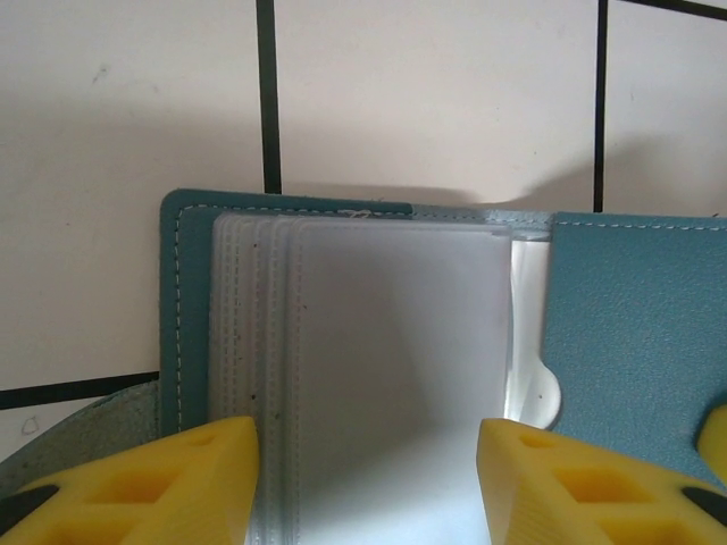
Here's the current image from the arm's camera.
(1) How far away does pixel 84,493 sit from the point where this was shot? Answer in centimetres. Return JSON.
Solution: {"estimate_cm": 6.3}
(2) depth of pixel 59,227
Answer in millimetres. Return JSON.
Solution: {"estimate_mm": 90}
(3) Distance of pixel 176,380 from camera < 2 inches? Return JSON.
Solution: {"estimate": false}
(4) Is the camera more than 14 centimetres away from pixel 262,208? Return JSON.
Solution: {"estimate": false}
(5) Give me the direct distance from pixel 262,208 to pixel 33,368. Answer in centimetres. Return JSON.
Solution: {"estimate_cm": 5.7}
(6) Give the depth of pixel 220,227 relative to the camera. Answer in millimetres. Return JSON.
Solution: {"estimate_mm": 91}
